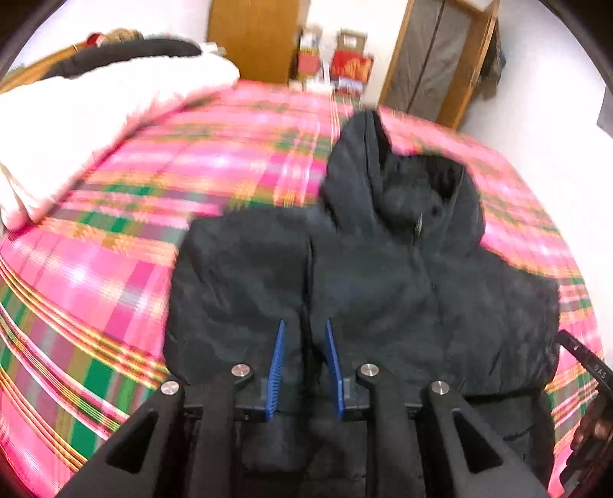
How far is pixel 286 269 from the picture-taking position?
0.604 ft

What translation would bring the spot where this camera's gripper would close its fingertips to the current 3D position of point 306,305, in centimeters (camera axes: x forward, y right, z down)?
(4.8, 0.2, -0.2)

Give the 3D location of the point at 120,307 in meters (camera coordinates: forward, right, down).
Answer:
(0.194, -0.196, 0.048)

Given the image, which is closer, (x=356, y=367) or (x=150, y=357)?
(x=356, y=367)

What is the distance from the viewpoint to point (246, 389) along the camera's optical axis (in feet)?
0.233

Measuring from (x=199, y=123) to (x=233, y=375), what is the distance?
2.062 ft

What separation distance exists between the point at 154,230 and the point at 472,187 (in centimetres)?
46.0

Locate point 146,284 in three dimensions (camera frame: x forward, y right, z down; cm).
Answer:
(21.7, -17.3, 2.4)

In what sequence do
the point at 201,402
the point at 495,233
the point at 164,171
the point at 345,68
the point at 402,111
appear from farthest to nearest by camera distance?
the point at 402,111
the point at 345,68
the point at 495,233
the point at 164,171
the point at 201,402

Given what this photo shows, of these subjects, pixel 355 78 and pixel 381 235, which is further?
pixel 355 78

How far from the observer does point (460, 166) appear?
298 millimetres

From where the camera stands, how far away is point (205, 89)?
1.872 ft

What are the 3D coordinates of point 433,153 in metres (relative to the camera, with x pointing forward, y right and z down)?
(0.342, 0.233, -0.196)

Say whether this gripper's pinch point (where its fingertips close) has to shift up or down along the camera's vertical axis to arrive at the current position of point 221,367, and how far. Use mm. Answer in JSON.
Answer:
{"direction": "down", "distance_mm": 36}

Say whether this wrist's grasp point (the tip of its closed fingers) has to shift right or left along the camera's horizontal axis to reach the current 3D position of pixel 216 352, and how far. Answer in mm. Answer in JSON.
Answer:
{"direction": "left", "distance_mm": 60}

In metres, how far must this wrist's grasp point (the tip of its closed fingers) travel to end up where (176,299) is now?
0.107

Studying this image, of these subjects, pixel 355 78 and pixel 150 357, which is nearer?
pixel 150 357

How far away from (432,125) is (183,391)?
1208 millimetres

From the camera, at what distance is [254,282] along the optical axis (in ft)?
0.571

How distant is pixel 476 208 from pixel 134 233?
47.9 centimetres

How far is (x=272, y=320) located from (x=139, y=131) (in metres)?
0.631

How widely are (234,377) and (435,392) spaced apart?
71mm

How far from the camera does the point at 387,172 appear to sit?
1.020 ft

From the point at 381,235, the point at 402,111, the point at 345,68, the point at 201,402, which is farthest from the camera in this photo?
the point at 402,111

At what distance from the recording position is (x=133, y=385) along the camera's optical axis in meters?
0.151

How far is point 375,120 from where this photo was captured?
0.319 m

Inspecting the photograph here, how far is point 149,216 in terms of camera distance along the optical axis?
0.897 ft
